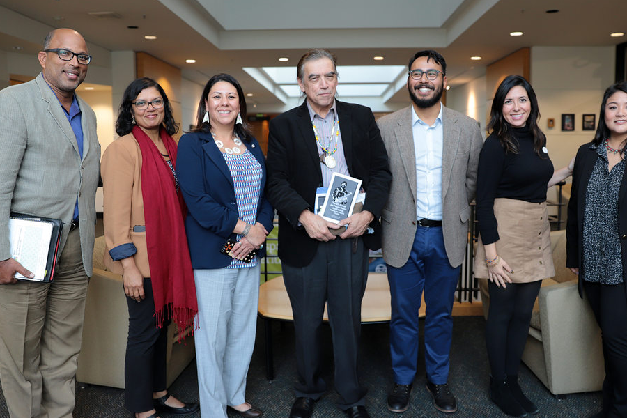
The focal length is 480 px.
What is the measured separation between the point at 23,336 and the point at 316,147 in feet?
5.22

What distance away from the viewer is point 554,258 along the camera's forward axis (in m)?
3.48

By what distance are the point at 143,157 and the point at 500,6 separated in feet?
19.3

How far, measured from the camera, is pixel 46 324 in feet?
7.75

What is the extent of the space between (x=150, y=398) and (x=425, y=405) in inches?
58.9

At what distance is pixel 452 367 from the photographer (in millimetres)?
3257

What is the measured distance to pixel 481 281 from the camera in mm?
3608

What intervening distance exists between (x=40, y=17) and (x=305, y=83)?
6.45m

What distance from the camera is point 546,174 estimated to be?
248 cm

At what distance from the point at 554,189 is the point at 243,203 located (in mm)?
8156

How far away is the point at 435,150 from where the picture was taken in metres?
2.58

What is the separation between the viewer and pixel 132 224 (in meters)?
2.32

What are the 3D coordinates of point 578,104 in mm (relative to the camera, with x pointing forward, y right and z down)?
(8921, 5021, -1973)

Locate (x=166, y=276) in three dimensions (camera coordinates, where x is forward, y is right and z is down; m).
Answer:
(2.36, -0.71, 0.32)

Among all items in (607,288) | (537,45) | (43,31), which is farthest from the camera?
(537,45)

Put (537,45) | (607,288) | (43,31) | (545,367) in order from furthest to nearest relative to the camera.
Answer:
(537,45) > (43,31) > (545,367) > (607,288)

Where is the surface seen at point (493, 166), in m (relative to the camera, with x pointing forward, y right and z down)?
(2.46, 0.93, -0.22)

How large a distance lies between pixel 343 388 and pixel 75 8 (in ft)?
21.1

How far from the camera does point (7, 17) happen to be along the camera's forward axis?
6466mm

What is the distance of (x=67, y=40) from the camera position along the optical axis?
2.15m

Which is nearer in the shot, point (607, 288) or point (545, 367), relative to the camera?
point (607, 288)

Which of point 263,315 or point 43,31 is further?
point 43,31

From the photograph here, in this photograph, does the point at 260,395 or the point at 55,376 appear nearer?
the point at 55,376
